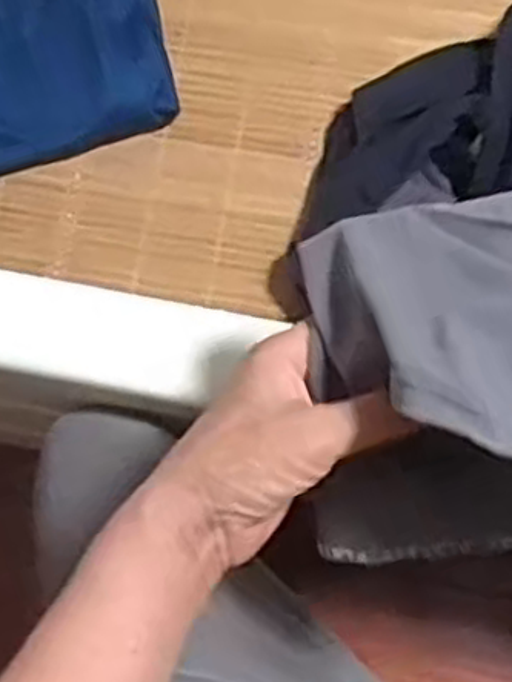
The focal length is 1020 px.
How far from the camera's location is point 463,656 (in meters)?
0.977

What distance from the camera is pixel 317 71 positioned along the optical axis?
701 mm

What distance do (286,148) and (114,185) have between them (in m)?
0.117

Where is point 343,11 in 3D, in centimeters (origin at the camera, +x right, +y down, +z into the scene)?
(6.0, -22.5, 71.4)

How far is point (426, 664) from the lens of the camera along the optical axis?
97.6 centimetres

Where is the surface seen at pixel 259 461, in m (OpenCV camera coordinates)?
(0.001, 0.048, 0.402)

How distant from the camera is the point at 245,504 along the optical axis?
0.402 meters

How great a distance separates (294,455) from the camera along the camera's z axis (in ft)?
1.330

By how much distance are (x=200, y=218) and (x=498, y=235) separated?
30.6 centimetres

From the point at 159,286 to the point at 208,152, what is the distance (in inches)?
3.94

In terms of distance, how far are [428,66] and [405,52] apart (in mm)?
51

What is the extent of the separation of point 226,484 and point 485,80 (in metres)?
0.347

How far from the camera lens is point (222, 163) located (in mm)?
684

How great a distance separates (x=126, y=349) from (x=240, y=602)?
15.8cm

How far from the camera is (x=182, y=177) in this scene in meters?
0.684

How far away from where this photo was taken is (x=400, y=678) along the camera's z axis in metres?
0.967

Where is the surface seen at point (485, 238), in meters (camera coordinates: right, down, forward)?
(0.090, -0.040, 0.402)

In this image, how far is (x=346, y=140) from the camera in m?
0.656
